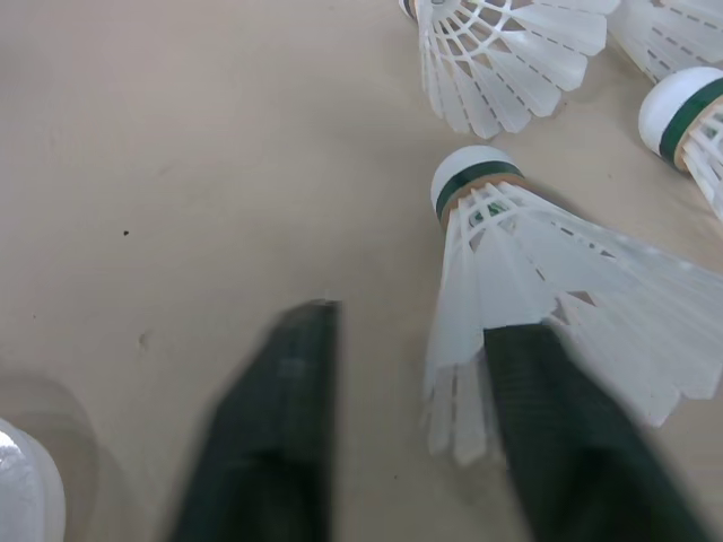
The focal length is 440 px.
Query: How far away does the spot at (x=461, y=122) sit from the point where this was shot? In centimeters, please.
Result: I'd estimate 16cm.
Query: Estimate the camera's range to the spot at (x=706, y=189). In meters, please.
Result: 0.13m from the camera.
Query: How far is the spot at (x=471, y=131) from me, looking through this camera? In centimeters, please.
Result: Around 15cm.
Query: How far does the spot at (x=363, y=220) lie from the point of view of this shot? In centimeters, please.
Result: 14cm or so.
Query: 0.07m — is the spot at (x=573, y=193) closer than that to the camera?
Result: Nope.
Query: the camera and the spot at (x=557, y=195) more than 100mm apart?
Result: Yep.
